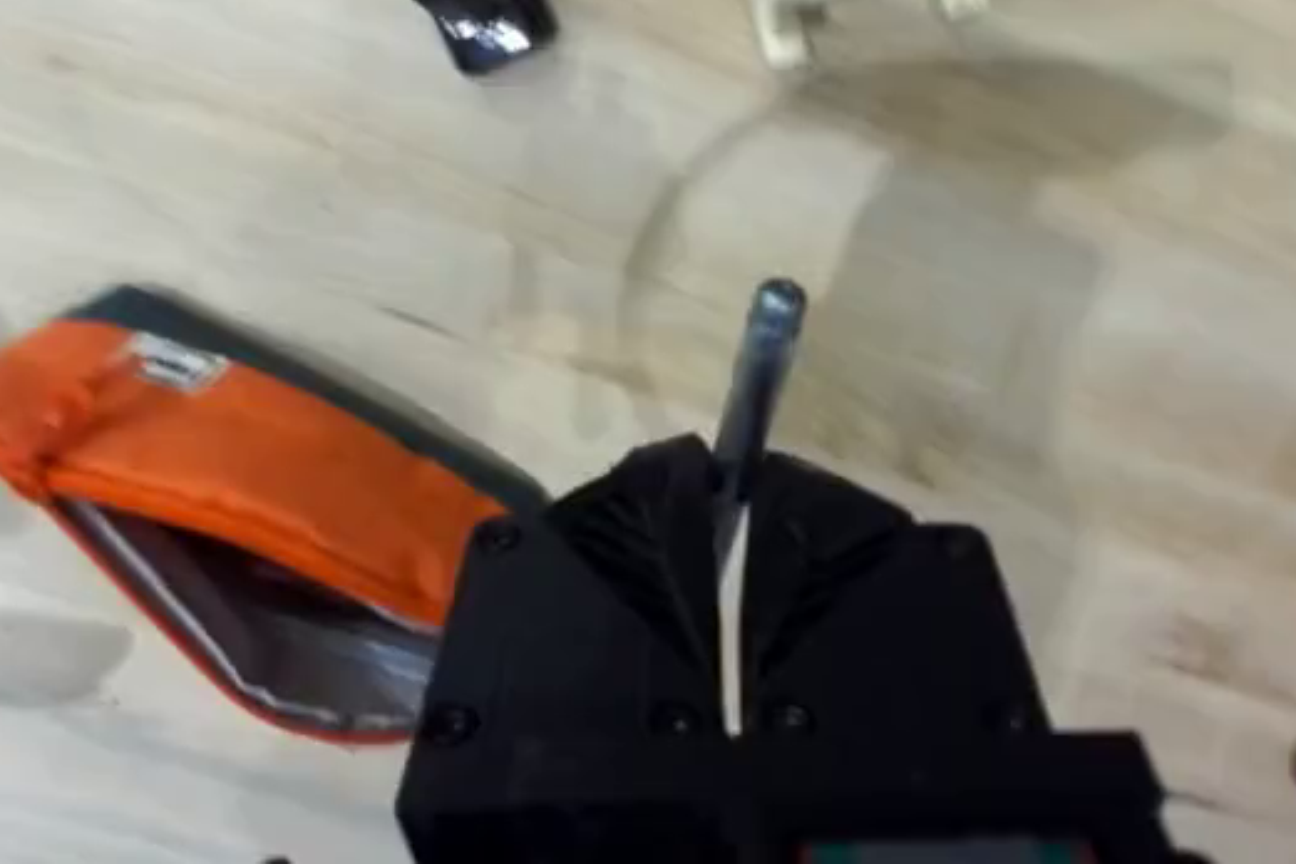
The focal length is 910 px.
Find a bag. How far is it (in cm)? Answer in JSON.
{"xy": [219, 470], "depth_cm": 30.8}
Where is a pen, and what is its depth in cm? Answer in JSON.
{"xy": [760, 381], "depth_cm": 17.9}
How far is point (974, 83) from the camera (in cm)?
35.3
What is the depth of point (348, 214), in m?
0.38
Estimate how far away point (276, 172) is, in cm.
37.3
